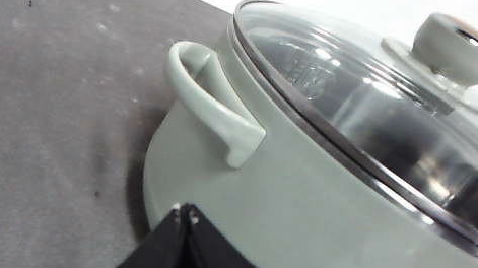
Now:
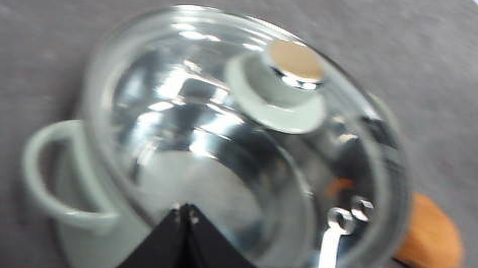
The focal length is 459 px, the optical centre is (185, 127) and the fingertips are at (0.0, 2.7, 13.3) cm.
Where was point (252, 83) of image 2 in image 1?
[420, 50]
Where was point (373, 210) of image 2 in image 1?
out of view
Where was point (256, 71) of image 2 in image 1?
[433, 30]
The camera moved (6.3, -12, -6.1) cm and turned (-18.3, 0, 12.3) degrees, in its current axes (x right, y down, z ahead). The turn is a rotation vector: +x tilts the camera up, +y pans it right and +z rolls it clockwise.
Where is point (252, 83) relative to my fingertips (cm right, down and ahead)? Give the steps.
Same point in image 1: (420, 50)
Lens distortion: small
Without the rotation = (420, 50) rotated by (18.3, 0, -12.3) degrees = (410, -173)
Shift in y = -173 - 83 = -256 px
Pixels from centre = -173 - 127 = -300 px
Depth = (focal length · move down - pixels from centre · move ahead) / shift = (459 · (-12) - (-300) · (-6.1)) / (-256) = (-5508 - 1830) / (-256) = -7338 / (-256) = 28.7 cm
Right of the camera = (x - centre x) · depth / focal length = (252 - 185) · 28.7 / 459 = 4.2 cm
Down from the camera = (y - centre y) · depth / focal length = (83 - 127) · 28.7 / 459 = -2.8 cm
Offset = (right, down, depth) - fingertips = (4.2, -2.8, 28.7) - (0.0, 2.7, 13.3) = (4.2, -5.5, 15.4) cm
Is that point where the fingertips would close? no
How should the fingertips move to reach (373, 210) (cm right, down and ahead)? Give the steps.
Same point in image 1: out of view, so can't triangulate
Depth by eye ≈ 32.8 cm
Right of the camera = (x - centre x) · depth / focal length = (373 - 185) · 32.8 / 459 = 13.4 cm
Down from the camera = (y - centre y) · depth / focal length = (210 - 127) · 32.8 / 459 = 5.9 cm
Offset = (right, down, depth) - fingertips = (13.4, 5.9, 32.8) - (0.0, 2.7, 13.3) = (13.4, 3.2, 19.5) cm
Is that point where the fingertips would close? no
